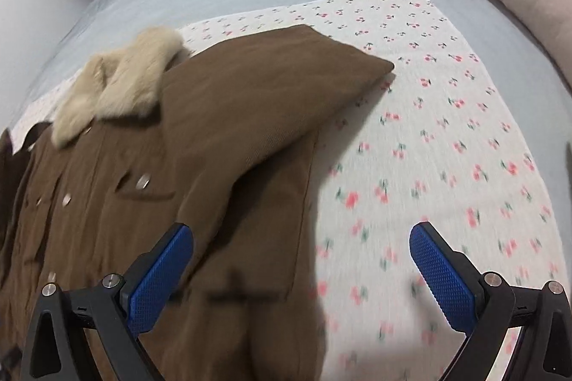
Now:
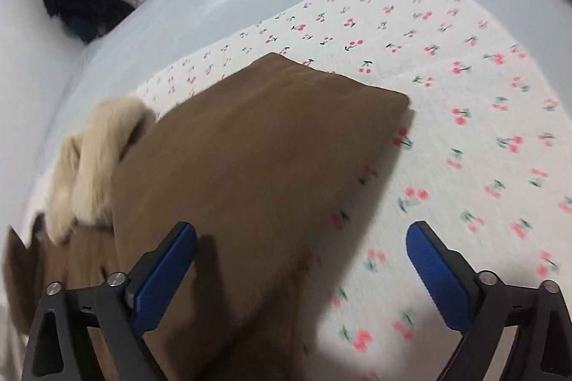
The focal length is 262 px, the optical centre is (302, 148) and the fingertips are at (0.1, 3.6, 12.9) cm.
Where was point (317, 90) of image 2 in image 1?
[335, 48]
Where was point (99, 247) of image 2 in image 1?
[119, 140]
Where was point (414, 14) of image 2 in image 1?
[407, 23]
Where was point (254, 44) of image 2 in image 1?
[285, 18]
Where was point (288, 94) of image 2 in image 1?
[316, 46]
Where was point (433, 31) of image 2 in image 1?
[418, 35]
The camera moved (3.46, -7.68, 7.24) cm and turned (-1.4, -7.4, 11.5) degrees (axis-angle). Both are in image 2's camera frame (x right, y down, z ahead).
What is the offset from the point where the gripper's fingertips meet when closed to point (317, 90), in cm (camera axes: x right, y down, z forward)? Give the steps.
Match in image 1: (335, 48)
Lens distortion: too large to triangulate
Depth by eye: about 15.3 cm
Right of the camera = (x - centre x) * depth / focal length = (317 - 302) * 15.3 / 262 = 0.9 cm
Down from the camera = (y - centre y) * depth / focal length = (90 - 148) * 15.3 / 262 = -3.4 cm
From the fingertips = (right, down, depth) - fingertips = (0.9, -3.4, 15.3) - (0.1, 3.6, 12.9) = (0.8, -7.0, 2.4) cm
Between the fingers? no
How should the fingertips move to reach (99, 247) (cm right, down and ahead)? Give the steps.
Match in image 1: (119, 140)
Lens distortion: too large to triangulate
Depth by eye: about 19.9 cm
Right of the camera: about -21.4 cm
Down from the camera: about 10.5 cm
From the fingertips = (right, down, depth) - fingertips = (-21.4, 10.5, 19.9) - (0.1, 3.6, 12.9) = (-21.5, 6.9, 7.0) cm
Between the fingers? no
